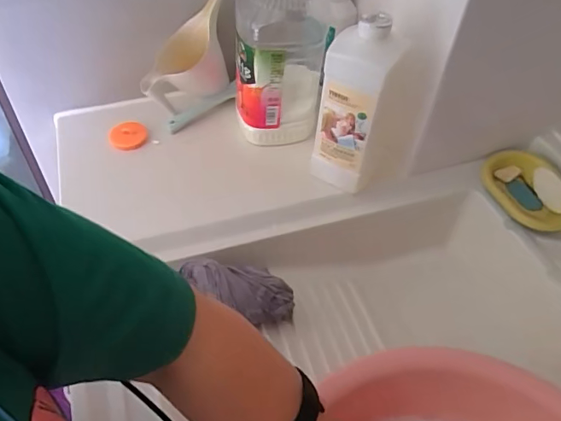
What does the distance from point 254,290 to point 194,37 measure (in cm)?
39.6

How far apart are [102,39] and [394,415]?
636 mm

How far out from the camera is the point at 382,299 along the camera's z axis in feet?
2.287

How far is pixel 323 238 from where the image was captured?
0.678 metres

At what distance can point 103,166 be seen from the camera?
0.795 meters

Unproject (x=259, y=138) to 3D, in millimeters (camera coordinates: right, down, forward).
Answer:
(-33, -109, 722)

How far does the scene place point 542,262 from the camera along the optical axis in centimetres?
64.3

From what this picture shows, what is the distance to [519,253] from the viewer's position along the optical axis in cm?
65.2

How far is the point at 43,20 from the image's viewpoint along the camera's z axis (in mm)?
663

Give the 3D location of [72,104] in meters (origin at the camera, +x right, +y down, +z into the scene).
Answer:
(-0.336, -0.171, 0.744)

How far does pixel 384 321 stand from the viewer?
68.9 cm

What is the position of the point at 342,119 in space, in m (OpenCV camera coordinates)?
(0.075, -0.111, 0.594)

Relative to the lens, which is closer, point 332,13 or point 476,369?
point 476,369

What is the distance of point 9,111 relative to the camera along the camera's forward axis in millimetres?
720

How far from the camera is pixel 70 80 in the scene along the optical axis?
72.8 cm

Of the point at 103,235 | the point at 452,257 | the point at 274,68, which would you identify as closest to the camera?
the point at 103,235

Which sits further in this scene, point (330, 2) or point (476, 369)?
point (330, 2)

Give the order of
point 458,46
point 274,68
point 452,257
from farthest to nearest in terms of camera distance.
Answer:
1. point 452,257
2. point 274,68
3. point 458,46

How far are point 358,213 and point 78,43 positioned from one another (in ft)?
1.587

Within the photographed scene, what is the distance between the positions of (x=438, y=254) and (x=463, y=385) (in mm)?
235

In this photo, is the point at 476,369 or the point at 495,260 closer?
the point at 476,369

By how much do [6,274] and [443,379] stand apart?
1.437 ft

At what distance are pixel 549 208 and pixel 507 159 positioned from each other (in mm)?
86
